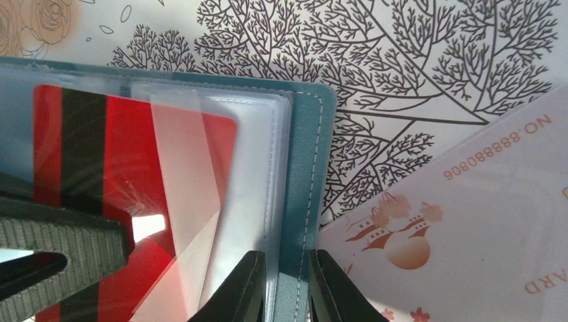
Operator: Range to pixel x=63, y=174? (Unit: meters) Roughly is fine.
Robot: 0.09m
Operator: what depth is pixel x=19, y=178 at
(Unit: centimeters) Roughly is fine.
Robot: 9cm
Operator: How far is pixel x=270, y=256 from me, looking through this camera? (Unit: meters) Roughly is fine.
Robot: 0.10m
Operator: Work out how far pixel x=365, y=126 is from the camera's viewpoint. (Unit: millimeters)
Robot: 87mm
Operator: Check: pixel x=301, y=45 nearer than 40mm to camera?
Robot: no
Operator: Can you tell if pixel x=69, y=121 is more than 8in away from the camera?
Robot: no
